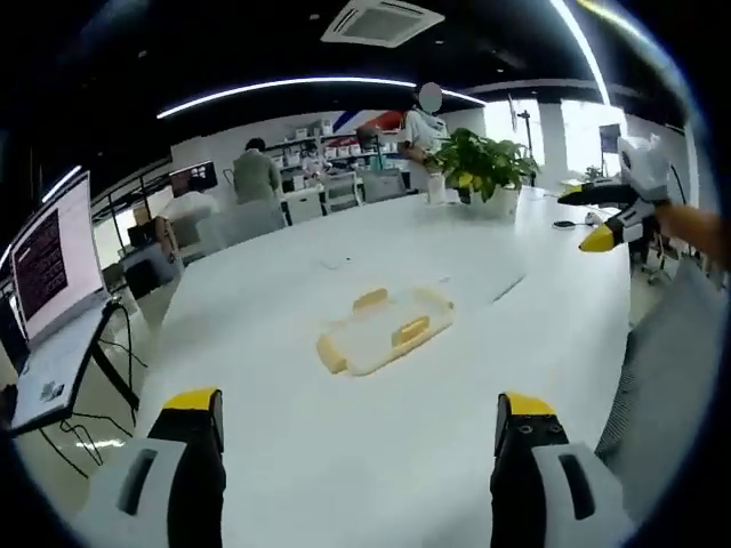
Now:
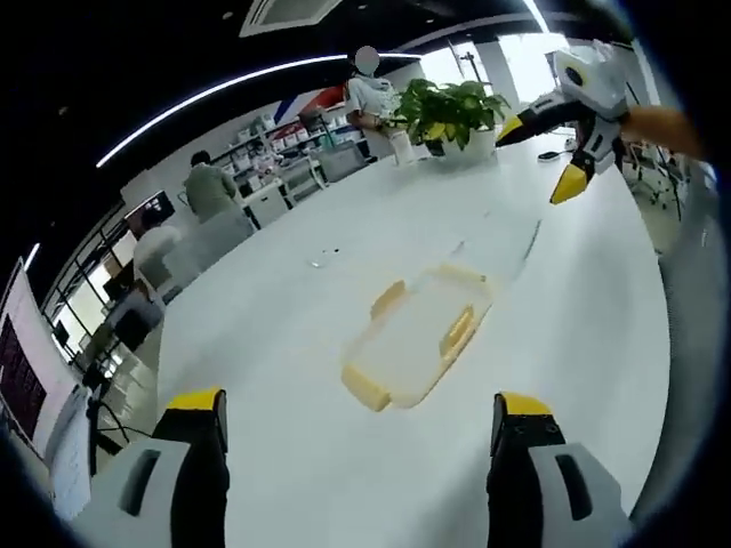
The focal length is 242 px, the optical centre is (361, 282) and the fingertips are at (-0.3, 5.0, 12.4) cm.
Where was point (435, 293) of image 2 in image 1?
[409, 307]
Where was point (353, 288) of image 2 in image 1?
[350, 288]
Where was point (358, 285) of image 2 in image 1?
[354, 288]
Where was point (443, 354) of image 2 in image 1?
[394, 345]
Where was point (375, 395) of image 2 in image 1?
[334, 359]
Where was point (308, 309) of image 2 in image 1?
[309, 295]
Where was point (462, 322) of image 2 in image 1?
[415, 325]
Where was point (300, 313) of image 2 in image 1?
[302, 296]
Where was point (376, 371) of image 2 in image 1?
[342, 346]
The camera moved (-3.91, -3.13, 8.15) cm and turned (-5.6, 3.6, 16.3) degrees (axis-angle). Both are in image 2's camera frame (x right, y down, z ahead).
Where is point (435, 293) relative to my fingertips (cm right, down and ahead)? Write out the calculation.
In image 1: (409, 307)
Lens distortion: small
Corrected for the turn = (409, 307) rotated by (5.6, -3.6, -16.3) degrees = (395, 271)
Disparity in x = 395 − 435 = -40 px
Pixels from centre = 395 − 361 = 34 px
Depth = (focal length × move right − pixels from centre × move ahead) / disparity = (242 × (-3.91) − 34 × 8.15) / (-40) = (-946.22 − 277.1) / (-40) = -1223.32 / (-40) = 30.6 cm
Right of the camera ≈ 9.7 cm
Down from the camera ≈ 1.5 cm
From the fingertips = (right, down, depth) − fingertips = (9.7, 1.5, 30.6) − (-0.3, 5.0, 12.4) = (10.0, -3.5, 18.2) cm
Between the fingers? no
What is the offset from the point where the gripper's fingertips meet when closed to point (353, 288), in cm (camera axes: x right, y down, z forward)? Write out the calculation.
In image 1: (350, 288)
Lens distortion: small
Corrected for the turn = (350, 288) rotated by (5.6, -3.6, -16.3) degrees = (334, 270)
Disparity in x = 334 − 353 = -19 px
Pixels from centre = 334 − 361 = -27 px
Depth = (focal length × move right − pixels from centre × move ahead) / disparity = (242 × (-3.91) − (-27) × 8.15) / (-19) = (-946.22 − (-220.05)) / (-19) = -726.17 / (-19) = 38.2 cm
Right of the camera = (x − centre x) × depth / focal length = (353 − 361) × 38.2 / 242 = -1.3 cm
Down from the camera = (y − centre y) × depth / focal length = (288 − 282) × 38.2 / 242 = 0.9 cm
From the fingertips = (right, down, depth) − fingertips = (-1.3, 0.9, 38.2) − (-0.3, 5.0, 12.4) = (-1.0, -4.1, 25.8) cm
Between the fingers? no
